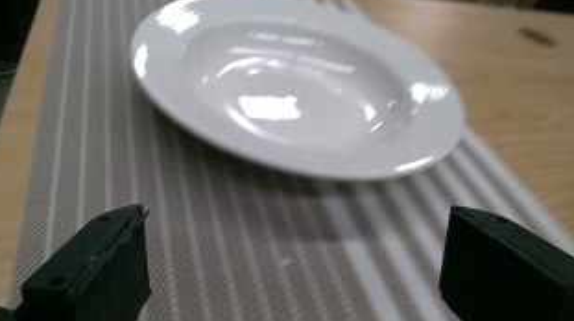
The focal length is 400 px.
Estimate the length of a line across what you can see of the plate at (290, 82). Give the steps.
Actual span ≈ 19.9 cm
Edges: (131, 40), (460, 131)
Apparent span = √((460 − 131)² + (131 − 40)²) = 341 px
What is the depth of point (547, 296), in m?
0.064
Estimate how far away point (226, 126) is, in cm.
20.4
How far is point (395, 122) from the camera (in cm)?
26.0
